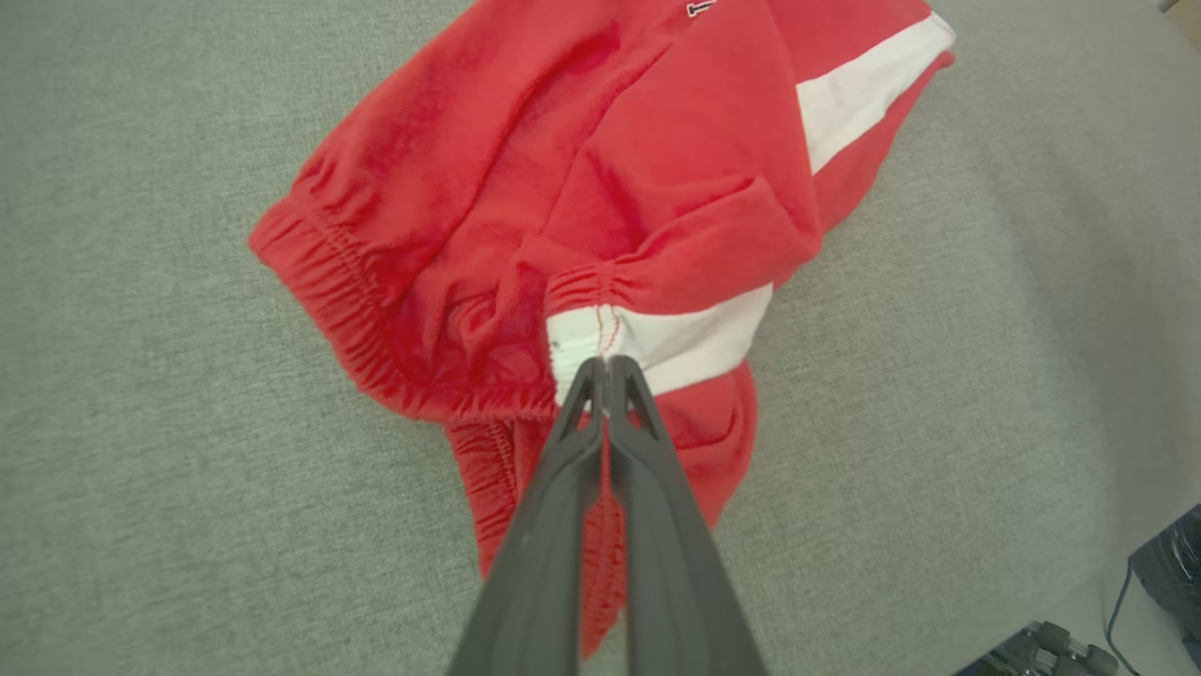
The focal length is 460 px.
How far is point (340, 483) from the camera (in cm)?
13.6
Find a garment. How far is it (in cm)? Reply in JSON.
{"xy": [560, 205], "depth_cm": 15.7}
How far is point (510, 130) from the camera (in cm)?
16.5
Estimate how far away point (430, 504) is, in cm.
14.0
